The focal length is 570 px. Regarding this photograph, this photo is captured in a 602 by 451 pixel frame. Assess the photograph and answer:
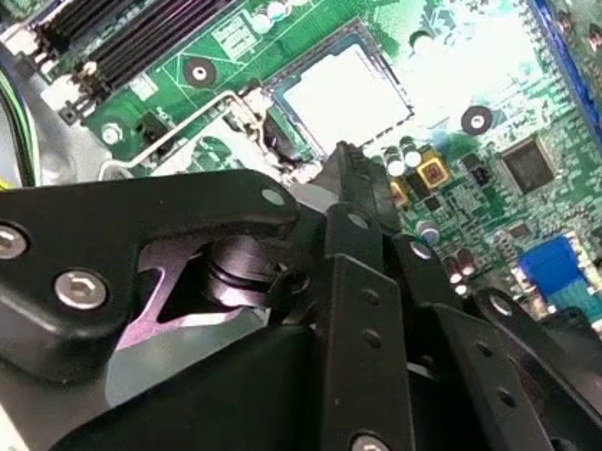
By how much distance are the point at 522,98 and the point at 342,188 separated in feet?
0.339

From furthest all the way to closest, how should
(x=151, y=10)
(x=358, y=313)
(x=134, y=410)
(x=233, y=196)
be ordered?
(x=151, y=10)
(x=233, y=196)
(x=358, y=313)
(x=134, y=410)

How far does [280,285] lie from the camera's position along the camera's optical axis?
0.113 meters

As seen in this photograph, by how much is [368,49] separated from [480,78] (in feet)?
0.143

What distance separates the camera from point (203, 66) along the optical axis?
207mm

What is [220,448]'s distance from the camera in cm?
6.6

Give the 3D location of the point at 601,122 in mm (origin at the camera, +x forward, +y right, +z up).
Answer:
(191, 103, 35)

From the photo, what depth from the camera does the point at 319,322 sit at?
8.8 centimetres

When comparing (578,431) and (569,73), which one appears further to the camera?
(569,73)

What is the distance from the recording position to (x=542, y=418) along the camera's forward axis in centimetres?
10.7

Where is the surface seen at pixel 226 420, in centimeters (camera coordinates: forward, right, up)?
(6.9, -0.9, -2.4)

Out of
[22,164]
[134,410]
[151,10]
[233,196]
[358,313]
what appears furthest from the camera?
[22,164]

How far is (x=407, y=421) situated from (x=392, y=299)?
2.7 centimetres

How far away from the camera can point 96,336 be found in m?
0.070

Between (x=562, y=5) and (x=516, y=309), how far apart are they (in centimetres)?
9.9

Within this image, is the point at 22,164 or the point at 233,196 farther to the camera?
the point at 22,164

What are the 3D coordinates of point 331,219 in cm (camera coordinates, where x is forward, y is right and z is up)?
(11.9, 0.6, 0.1)

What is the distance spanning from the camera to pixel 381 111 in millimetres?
209

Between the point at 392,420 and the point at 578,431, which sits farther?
the point at 578,431

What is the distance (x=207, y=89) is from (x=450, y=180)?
10.2 centimetres

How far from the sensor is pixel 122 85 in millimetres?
208

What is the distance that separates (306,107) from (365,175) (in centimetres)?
6.1

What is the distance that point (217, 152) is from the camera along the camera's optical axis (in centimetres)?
22.4
